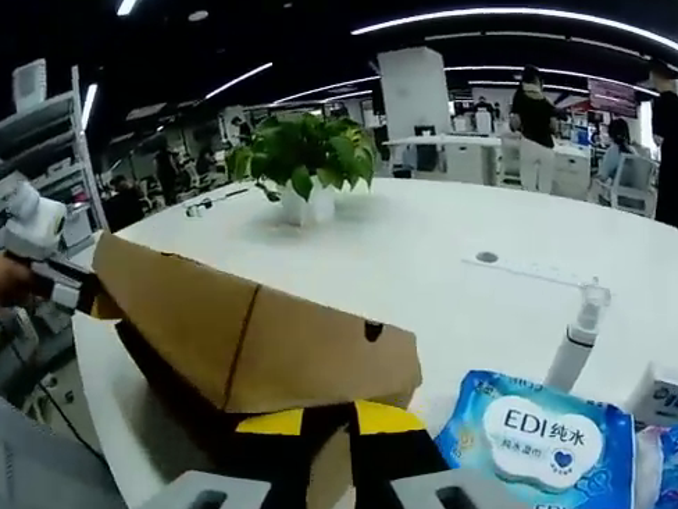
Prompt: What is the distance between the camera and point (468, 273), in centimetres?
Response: Roughly 43.5 cm.

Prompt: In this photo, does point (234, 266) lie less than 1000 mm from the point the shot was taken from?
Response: Yes

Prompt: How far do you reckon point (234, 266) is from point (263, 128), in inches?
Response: 12.8 in or so.

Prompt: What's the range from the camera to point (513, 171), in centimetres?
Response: It's about 251.2 cm away.

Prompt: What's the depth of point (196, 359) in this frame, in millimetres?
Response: Close to 81 mm.

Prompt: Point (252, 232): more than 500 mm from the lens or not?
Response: Yes

